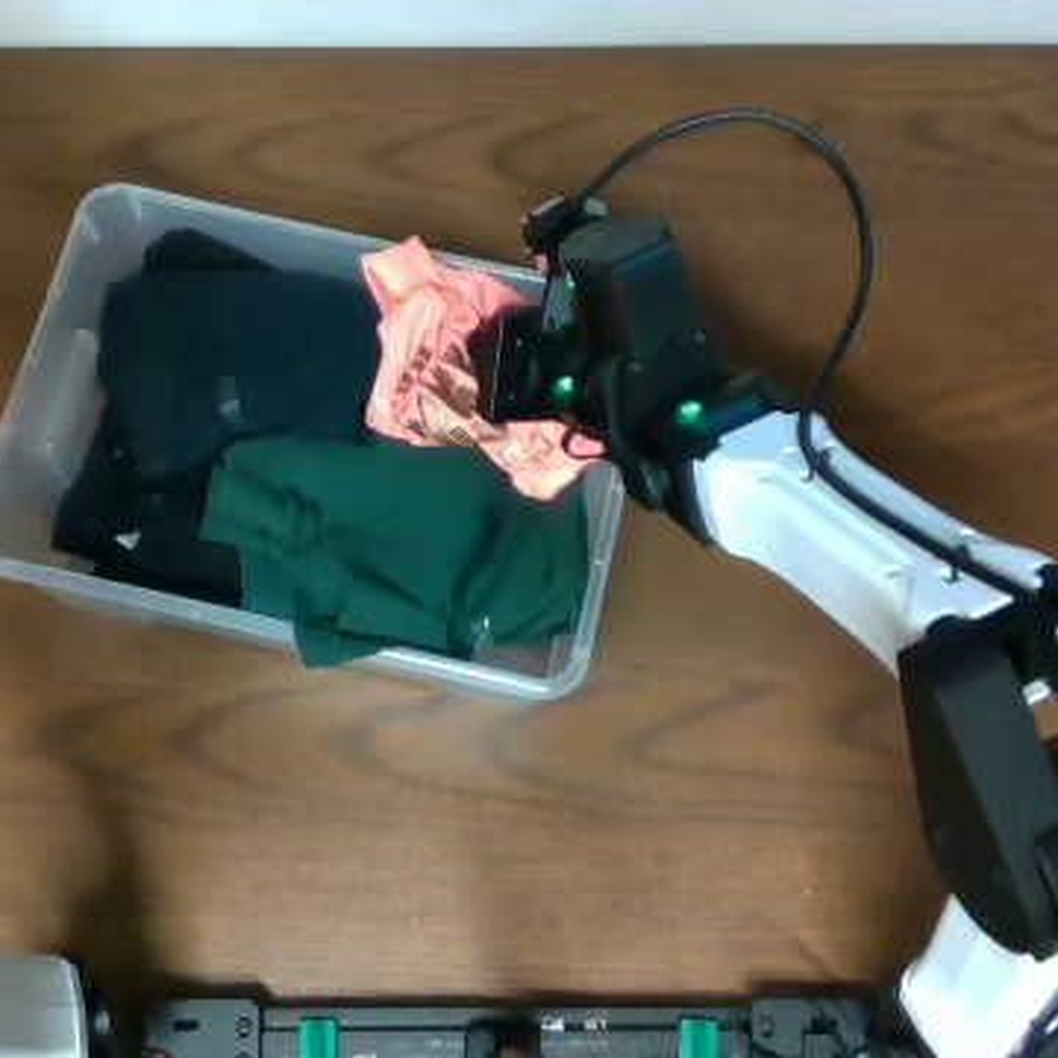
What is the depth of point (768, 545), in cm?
60.6
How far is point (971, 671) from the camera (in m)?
0.46
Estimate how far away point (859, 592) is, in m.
0.54
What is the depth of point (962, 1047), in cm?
64.0
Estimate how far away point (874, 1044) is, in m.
0.71
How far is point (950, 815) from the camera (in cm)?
49.3
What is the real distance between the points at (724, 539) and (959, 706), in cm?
19.1
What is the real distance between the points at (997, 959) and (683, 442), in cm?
26.2
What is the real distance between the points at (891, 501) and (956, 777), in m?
0.13
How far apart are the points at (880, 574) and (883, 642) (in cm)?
2.9
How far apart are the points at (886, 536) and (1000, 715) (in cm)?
9.7
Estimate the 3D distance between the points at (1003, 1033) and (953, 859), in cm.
16.8
